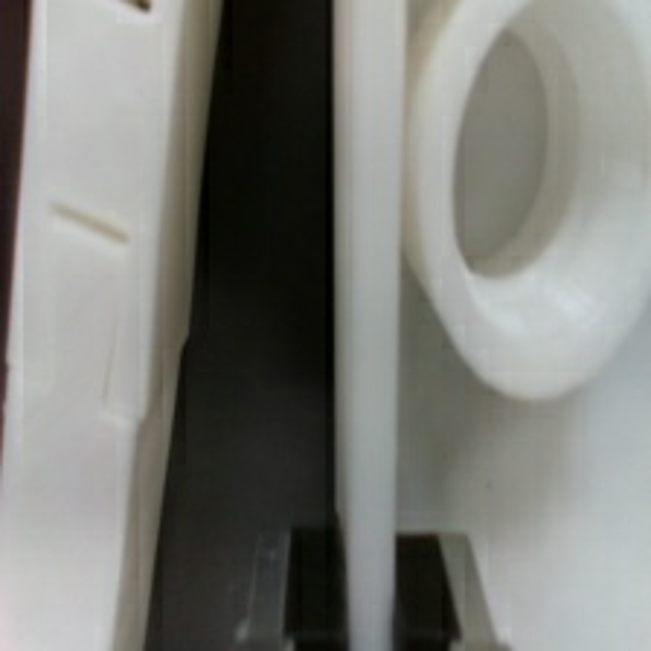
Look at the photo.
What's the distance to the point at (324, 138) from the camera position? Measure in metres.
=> Approx. 0.103 m.
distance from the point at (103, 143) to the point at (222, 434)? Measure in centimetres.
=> Approx. 5.2 cm.
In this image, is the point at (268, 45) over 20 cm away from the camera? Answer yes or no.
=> No.
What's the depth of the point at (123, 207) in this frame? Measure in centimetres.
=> Approx. 7.1 cm.
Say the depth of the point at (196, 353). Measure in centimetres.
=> Approx. 10.7 cm.
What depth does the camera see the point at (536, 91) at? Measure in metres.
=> Approx. 0.118 m.
